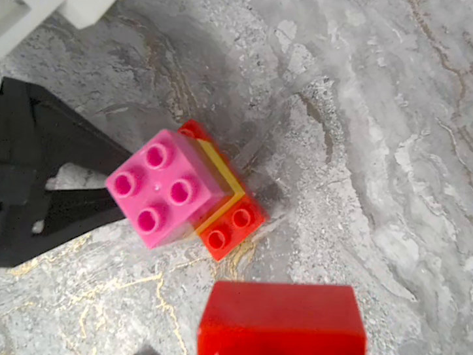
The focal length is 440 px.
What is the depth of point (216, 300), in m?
0.091
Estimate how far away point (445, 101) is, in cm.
23.3
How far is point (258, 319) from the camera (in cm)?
8.4
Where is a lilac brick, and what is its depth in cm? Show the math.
Location: (165, 188)
Edge pixels: (137, 152), (193, 223)
Apparent span = √((193 − 137)² + (223 − 152)²) = 90 px
True span ≈ 3.6 cm
Depth = focal length × true span / apparent span = 440 × 3.6 / 90 = 17.6 cm
